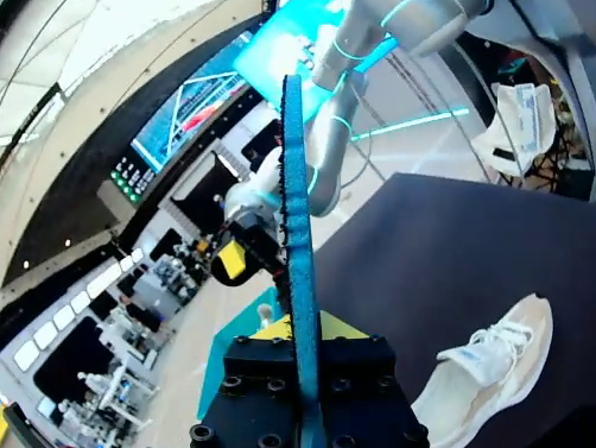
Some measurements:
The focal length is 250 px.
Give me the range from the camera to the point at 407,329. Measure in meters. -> 0.443
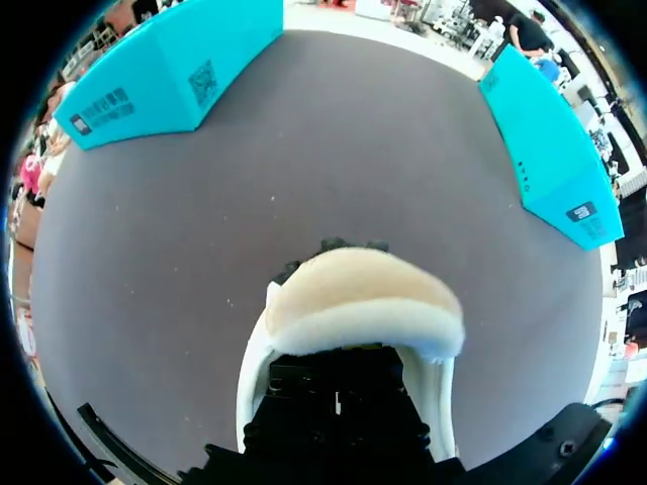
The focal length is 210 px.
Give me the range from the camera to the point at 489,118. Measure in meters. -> 0.242
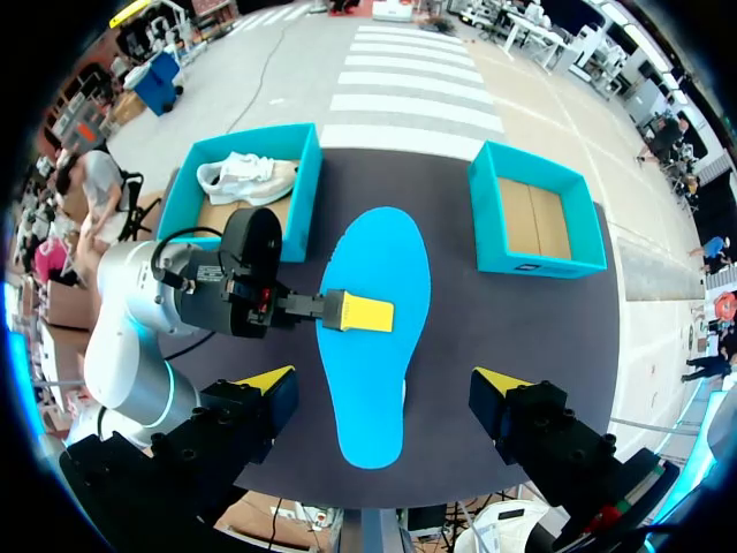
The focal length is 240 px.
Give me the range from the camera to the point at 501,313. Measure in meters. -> 0.547
